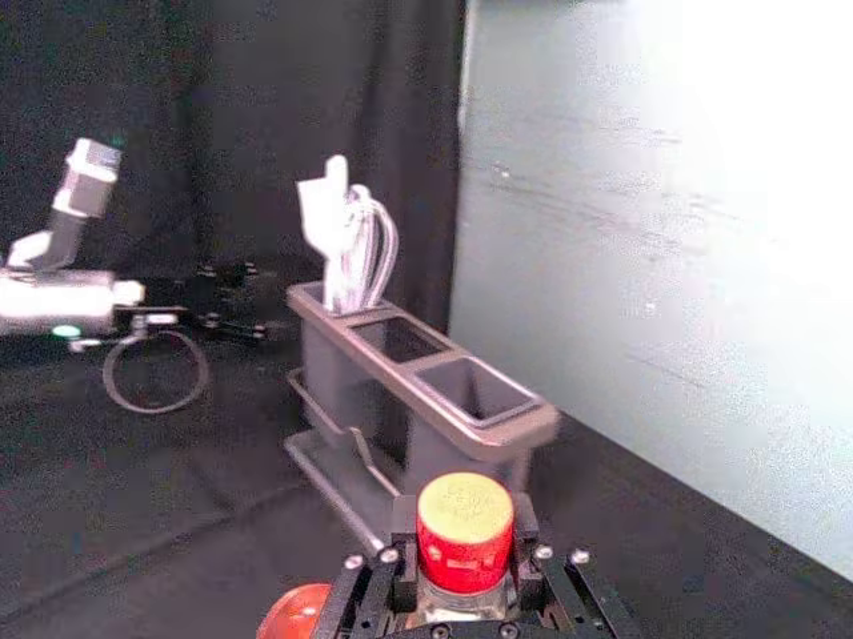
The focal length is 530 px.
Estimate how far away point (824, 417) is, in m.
0.648
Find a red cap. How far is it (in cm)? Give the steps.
Location: (464, 531)
Opposite edges: (465, 473), (465, 595)
Size in pixels = 595 − 473 = 122 px
Real size ≈ 3.1 cm
Distance = focal length × real size / size in pixels = 530 × 3.1 / 122 = 13.5 cm
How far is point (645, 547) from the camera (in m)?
0.415
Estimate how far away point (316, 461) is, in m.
0.462
